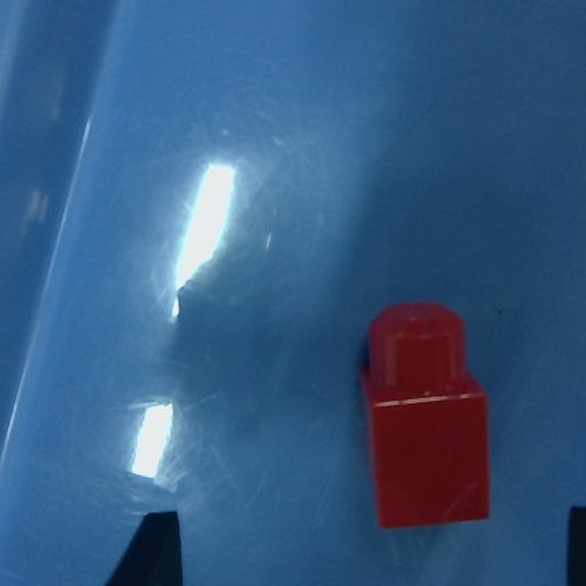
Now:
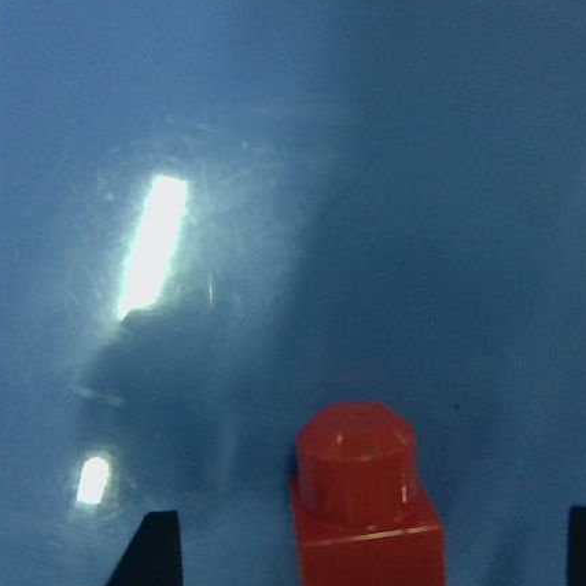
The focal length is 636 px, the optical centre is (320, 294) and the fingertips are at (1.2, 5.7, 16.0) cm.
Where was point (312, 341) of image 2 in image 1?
[380, 252]
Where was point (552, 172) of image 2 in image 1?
out of view
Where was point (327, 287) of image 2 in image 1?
[393, 208]
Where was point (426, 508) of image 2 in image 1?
[472, 381]
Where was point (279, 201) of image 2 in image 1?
[355, 136]
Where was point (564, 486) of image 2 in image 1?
out of view
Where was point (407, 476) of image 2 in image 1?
[458, 355]
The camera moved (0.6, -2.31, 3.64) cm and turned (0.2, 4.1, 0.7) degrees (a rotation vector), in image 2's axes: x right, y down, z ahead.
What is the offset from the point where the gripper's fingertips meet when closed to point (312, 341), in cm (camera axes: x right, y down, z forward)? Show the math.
Same point in image 1: (380, 252)
Lens distortion: small
Without the rotation = (380, 252) rotated by (-0.2, -4.1, -0.7) degrees = (334, 254)
Shift in y = 254 - 341 = -87 px
Pixels from centre = 254 - 294 = -40 px
Depth = (focal length × move down - pixels from centre × move ahead) / shift = (636 × (-2.31) - (-40) × 3.64) / (-87) = (-1469.16 - (-145.6)) / (-87) = -1323.56 / (-87) = 15.2 cm
Right of the camera = (x - centre x) × depth / focal length = (312 - 320) × 15.2 / 636 = -0.2 cm
Down from the camera = (y - centre y) × depth / focal length = (341 - 294) × 15.2 / 636 = 1.1 cm
Offset = (right, down, depth) - fingertips = (-0.2, 1.1, 15.2) - (1.2, 5.7, 16.0) = (-1.4, -4.6, -0.8) cm
Between the fingers? no
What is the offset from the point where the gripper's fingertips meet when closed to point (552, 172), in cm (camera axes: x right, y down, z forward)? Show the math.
Same point in image 1: out of view, so can't triangulate
Depth ≈ 15.1 cm
Right of the camera = (x - centre x) × depth / focal length = (552 - 320) × 15.1 / 636 = 5.5 cm
Down from the camera = (y - centre y) × depth / focal length = (172 - 294) × 15.1 / 636 = -2.9 cm
Offset = (right, down, depth) - fingertips = (5.5, -2.9, 15.1) - (1.2, 5.7, 16.0) = (4.3, -8.6, -0.9) cm
Between the fingers? no
